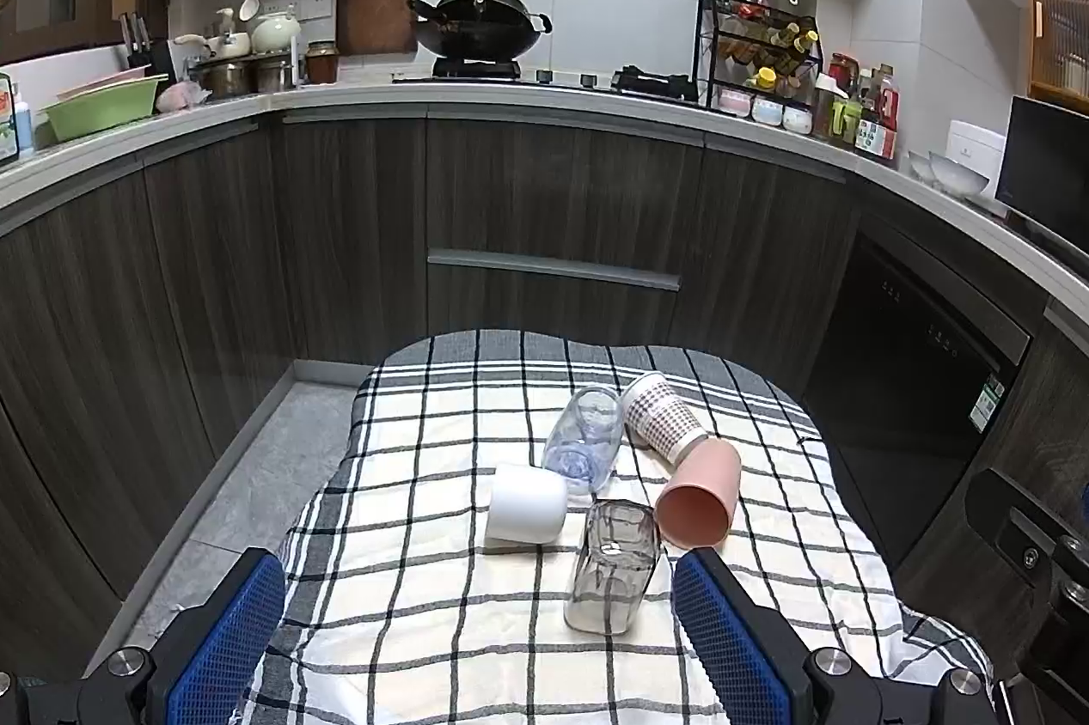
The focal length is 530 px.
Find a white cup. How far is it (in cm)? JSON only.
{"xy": [529, 506], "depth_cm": 42.5}
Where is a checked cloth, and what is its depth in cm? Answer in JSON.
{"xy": [451, 652], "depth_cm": 36.9}
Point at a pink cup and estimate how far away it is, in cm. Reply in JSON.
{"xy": [696, 502], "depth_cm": 45.8}
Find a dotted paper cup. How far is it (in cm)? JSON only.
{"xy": [662, 420], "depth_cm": 53.9}
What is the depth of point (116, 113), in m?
0.834
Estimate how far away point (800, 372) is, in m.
1.196
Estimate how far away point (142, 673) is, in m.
0.064
